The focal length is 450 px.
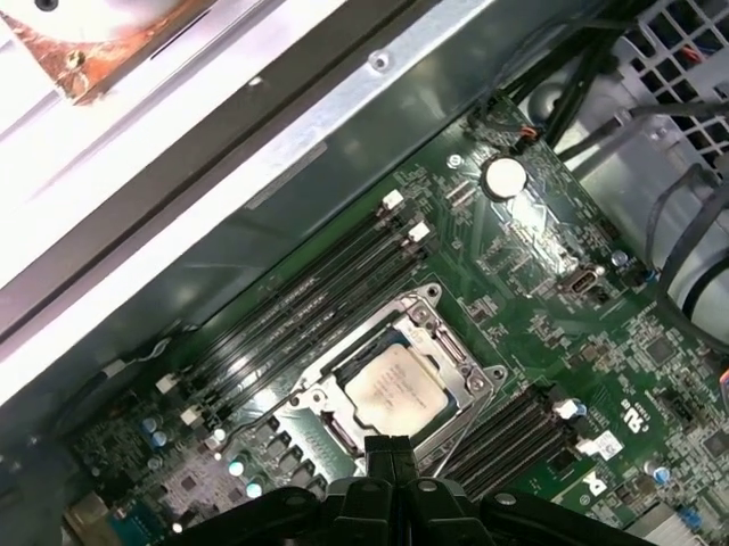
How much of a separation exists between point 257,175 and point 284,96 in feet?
0.05

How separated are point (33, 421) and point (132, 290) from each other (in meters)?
0.13

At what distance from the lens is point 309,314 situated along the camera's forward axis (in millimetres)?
239

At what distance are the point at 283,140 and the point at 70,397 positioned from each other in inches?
6.43

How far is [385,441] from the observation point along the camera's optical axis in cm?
15.2

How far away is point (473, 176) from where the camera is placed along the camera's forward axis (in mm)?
238

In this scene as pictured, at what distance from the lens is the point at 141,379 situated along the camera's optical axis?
0.24 metres

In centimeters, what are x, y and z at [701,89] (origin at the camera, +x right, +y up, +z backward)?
(16.2, 9.0, -21.3)

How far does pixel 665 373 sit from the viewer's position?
0.24 metres

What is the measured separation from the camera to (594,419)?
0.24m

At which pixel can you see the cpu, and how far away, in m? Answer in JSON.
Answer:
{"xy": [393, 388], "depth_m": 0.232}

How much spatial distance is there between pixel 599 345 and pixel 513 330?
47 mm

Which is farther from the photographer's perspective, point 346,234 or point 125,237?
point 346,234

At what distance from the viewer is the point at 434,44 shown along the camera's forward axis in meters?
0.09

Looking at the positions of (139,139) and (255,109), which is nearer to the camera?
(255,109)

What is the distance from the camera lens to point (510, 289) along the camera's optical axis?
238 millimetres

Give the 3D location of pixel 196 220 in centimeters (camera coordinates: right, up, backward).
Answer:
(-3.3, 1.2, -9.1)

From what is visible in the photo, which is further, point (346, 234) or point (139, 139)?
point (139, 139)
